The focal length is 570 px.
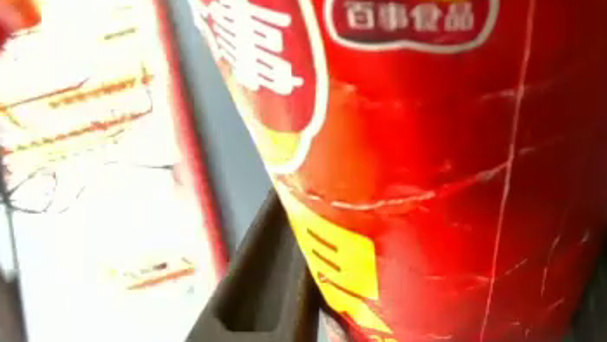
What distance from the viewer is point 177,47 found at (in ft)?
1.280

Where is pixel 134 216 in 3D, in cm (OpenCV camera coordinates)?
(-38.5, 10.5, 142.1)

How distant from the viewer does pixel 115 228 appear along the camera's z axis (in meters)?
1.424

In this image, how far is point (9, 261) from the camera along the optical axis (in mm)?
449

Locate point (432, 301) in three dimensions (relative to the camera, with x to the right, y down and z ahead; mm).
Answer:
(18, 18, 77)

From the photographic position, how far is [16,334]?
0.418 metres

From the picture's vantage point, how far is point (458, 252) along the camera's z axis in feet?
0.223

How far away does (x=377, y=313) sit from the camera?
85 mm

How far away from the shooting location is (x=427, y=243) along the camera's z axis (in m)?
0.068

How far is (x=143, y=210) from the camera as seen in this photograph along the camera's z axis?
1.417m

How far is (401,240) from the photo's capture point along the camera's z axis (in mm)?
68

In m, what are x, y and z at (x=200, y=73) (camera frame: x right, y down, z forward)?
(-0.062, -0.061, 0.371)
